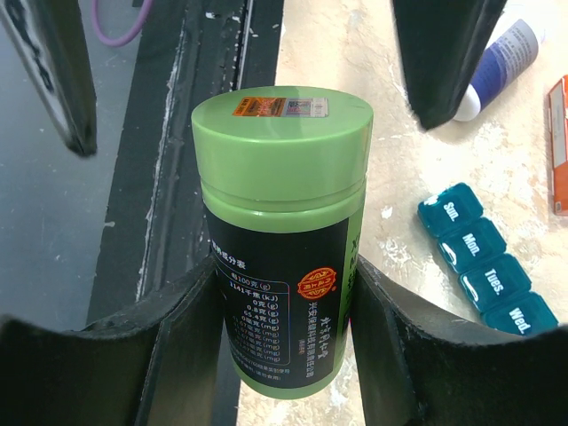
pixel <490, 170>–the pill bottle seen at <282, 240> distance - 24 centimetres
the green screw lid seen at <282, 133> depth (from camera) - 8 centimetres
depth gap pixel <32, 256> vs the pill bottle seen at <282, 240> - 25 centimetres
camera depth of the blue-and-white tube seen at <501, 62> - 24 centimetres
